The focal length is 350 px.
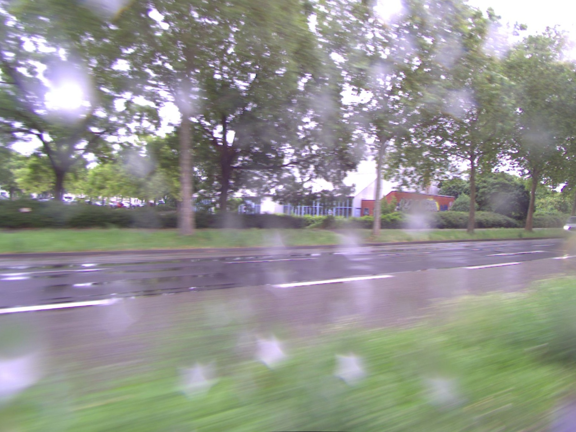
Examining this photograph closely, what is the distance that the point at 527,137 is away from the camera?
919 inches

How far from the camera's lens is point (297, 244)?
16080mm

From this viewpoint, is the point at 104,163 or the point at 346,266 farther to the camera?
the point at 104,163

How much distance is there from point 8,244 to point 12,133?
1593 centimetres

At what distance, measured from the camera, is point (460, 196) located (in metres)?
45.7

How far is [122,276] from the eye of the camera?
767 cm

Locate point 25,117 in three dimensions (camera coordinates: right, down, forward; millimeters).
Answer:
(-15348, -5551, 21973)

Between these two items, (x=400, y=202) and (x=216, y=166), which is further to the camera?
(x=400, y=202)

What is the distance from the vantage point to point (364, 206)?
4454 centimetres

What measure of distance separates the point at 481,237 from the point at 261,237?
1583 centimetres

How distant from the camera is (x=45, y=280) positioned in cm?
699

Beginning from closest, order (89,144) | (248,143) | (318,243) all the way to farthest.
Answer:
(318,243), (248,143), (89,144)

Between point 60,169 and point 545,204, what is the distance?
7148cm

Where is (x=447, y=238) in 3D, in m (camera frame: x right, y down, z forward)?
(10.04, 1.36, 21.64)

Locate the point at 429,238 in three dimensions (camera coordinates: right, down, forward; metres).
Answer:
(8.47, 1.29, 20.67)

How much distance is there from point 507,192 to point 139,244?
1893 inches

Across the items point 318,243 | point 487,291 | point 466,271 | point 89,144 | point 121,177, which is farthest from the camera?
point 121,177

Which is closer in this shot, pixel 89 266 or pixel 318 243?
pixel 89 266

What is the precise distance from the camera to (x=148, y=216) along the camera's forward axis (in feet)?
74.0

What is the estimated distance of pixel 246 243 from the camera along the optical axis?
15.1 m

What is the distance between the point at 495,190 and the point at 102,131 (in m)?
46.5

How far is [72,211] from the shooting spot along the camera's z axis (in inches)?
816

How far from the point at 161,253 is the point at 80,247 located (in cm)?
257
